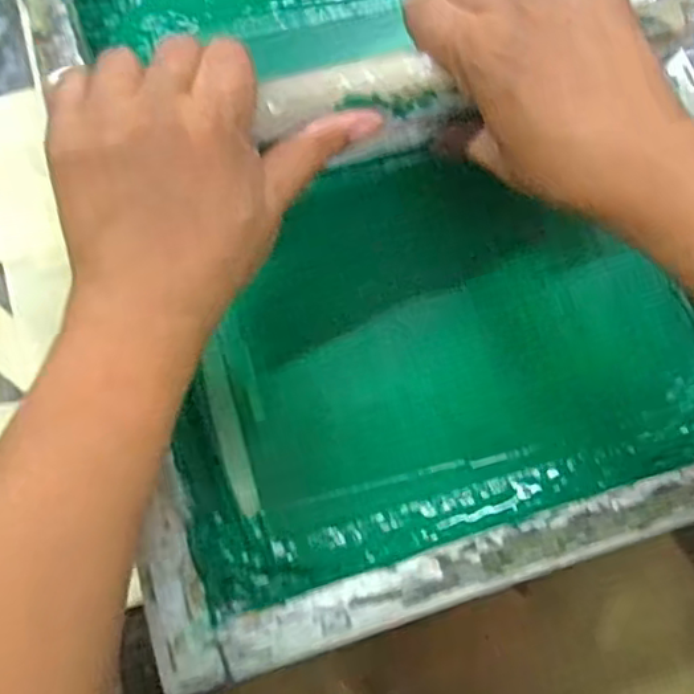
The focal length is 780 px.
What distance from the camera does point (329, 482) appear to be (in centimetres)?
41.6

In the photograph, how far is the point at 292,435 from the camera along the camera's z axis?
425mm

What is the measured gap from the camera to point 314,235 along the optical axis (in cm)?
44.2

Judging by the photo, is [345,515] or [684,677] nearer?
[345,515]

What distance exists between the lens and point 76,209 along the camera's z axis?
33.2 centimetres

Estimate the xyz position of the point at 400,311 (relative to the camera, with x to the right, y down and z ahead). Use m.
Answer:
(0.031, -0.020, 0.434)

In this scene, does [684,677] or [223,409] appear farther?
[684,677]

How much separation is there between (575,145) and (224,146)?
14.5cm

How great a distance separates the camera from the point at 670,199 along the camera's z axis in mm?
291

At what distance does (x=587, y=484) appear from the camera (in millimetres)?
398

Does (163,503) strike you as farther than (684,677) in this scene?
No

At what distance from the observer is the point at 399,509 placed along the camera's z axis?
0.41 m

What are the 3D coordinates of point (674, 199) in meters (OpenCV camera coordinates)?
(0.129, -0.058, 0.291)

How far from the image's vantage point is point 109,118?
0.32 metres

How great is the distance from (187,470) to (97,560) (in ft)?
0.40

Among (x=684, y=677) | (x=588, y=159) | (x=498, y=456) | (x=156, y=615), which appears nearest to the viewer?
(x=588, y=159)

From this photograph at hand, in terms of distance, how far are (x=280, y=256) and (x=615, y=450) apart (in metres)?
0.21

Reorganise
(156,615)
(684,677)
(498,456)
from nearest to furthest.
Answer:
(156,615) → (498,456) → (684,677)

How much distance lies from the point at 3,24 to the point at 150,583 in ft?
1.17

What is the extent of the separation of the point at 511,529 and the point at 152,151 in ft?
0.75

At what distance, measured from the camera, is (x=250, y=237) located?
345 mm

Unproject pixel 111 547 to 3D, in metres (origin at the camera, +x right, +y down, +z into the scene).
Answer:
(-0.082, 0.070, 0.299)

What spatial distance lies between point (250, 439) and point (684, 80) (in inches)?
12.36
